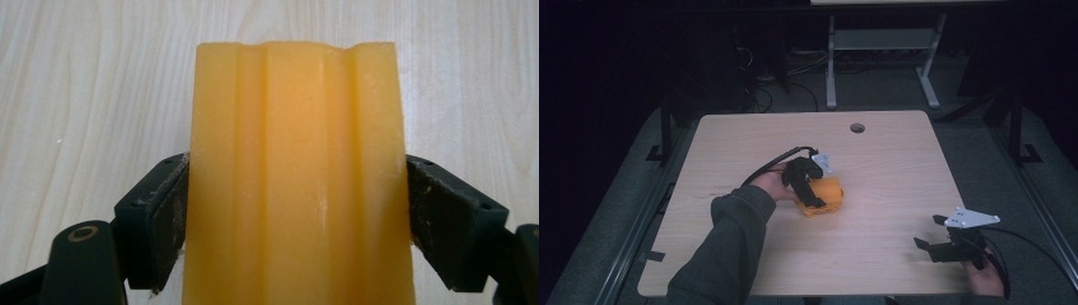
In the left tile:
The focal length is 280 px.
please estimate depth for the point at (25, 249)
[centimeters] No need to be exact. 17
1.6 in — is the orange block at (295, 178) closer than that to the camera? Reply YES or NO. NO
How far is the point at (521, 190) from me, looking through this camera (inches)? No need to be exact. 7
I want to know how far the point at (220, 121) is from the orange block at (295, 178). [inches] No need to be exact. 1
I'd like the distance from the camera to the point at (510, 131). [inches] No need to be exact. 7
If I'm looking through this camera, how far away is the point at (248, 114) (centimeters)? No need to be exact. 8
